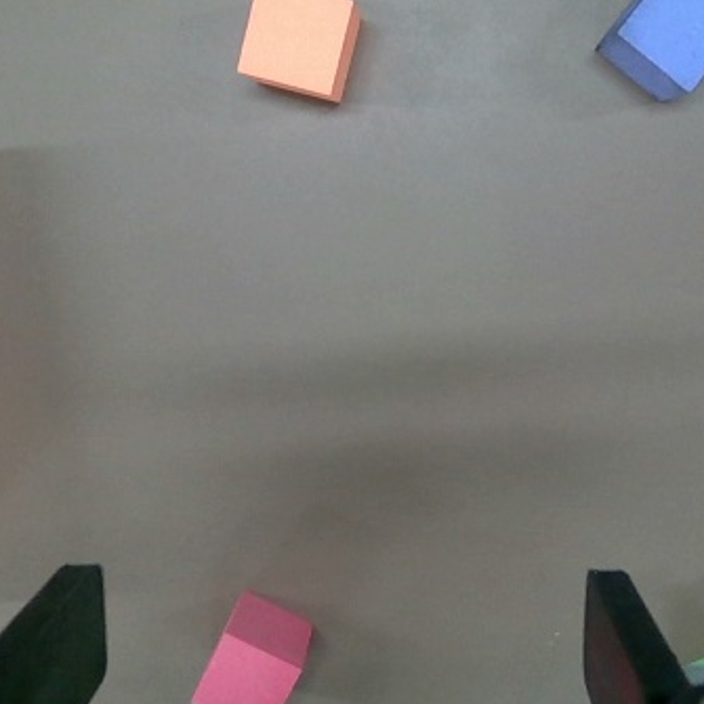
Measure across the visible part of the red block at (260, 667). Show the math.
Actual size ≈ 6.0 cm
Edge pixels: (215, 645), (294, 684)
Size in pixels = sqrt((294 - 215)^2 + (684 - 645)^2) = 88 px
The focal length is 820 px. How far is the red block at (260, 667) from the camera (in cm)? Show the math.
Distance = focal length * actual size / size in pixels = 820 * 6.0 / 88 = 55.9 cm
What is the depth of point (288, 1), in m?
0.49
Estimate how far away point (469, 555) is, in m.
0.60
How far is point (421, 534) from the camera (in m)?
0.60
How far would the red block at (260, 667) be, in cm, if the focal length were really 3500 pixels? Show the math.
Distance = focal length * actual size / size in pixels = 3500 * 6.0 / 88 = 238.6 cm
